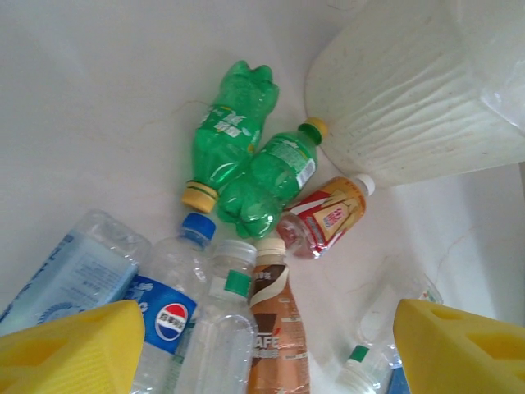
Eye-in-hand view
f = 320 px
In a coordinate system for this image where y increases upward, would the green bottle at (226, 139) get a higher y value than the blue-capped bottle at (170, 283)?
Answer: yes
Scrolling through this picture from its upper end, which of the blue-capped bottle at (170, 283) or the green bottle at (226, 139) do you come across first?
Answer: the green bottle
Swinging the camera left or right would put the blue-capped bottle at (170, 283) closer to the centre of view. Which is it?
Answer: left
